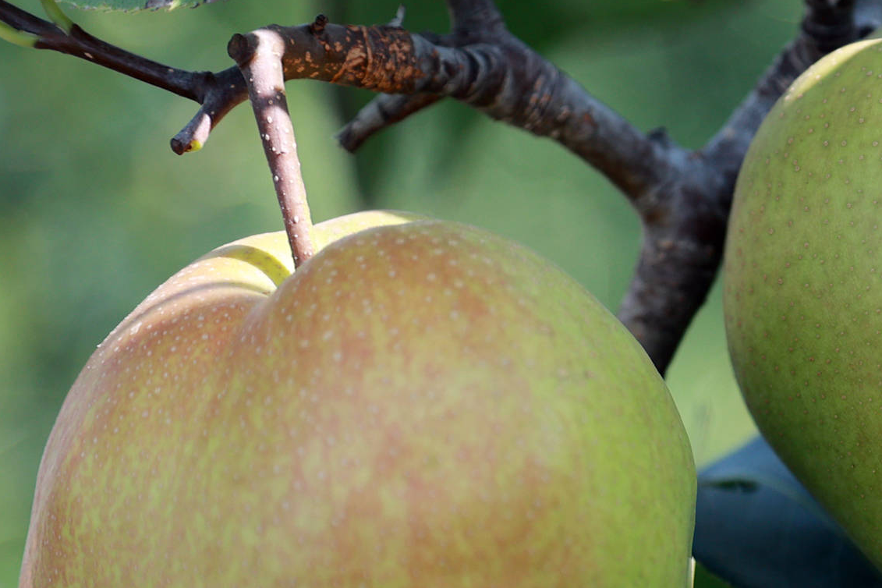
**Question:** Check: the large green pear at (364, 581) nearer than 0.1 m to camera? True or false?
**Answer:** False

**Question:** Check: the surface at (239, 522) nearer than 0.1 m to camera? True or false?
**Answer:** False

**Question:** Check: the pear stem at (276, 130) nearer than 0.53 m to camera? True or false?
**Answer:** True

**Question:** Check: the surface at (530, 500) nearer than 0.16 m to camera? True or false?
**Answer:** False

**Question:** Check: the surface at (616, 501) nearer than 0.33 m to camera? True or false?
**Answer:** True

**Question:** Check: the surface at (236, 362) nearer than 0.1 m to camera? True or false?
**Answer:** False

